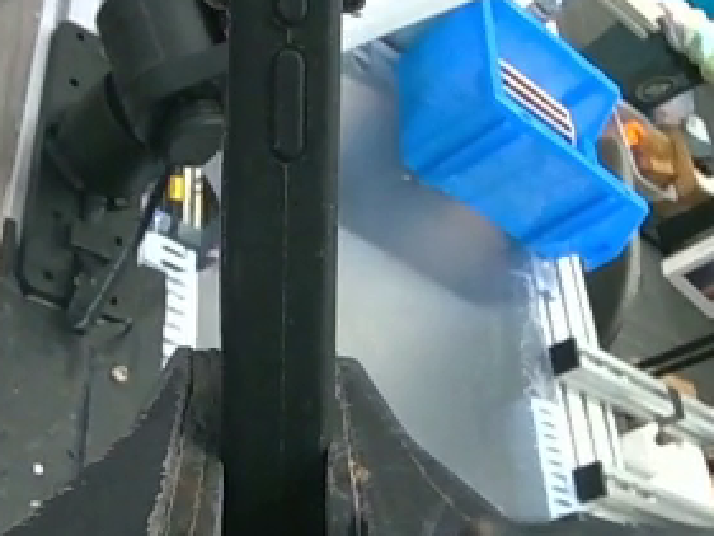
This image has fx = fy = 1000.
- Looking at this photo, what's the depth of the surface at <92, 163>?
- About 54 centimetres.
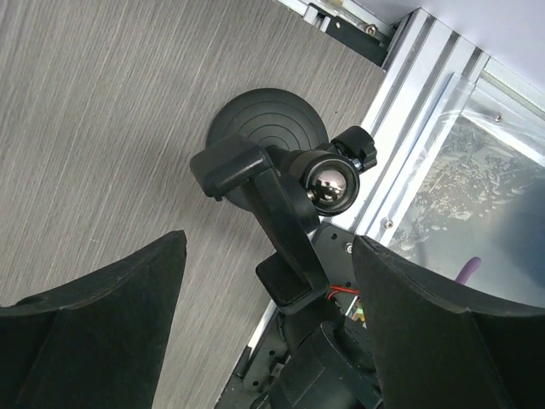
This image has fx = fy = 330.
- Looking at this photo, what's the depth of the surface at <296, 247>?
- About 13 centimetres.
